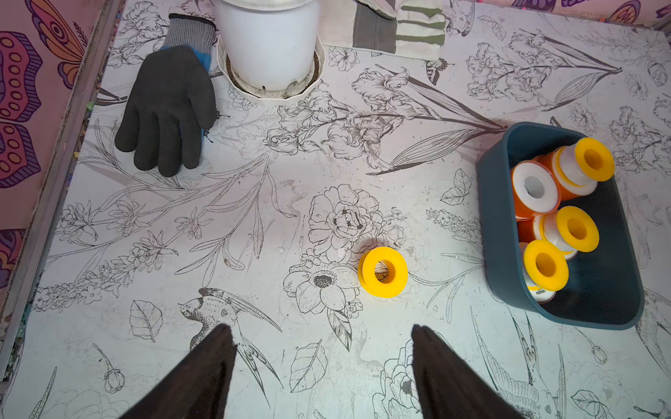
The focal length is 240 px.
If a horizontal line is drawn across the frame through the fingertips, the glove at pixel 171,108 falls above it.
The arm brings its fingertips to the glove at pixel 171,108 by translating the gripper 20.6 centimetres left, 5.4 centimetres up and 27.6 centimetres forward.
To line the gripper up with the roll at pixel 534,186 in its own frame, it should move 29.0 centimetres right and 3.7 centimetres down.
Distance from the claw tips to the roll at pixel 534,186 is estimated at 37.6 centimetres.
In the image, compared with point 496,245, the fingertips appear lower.
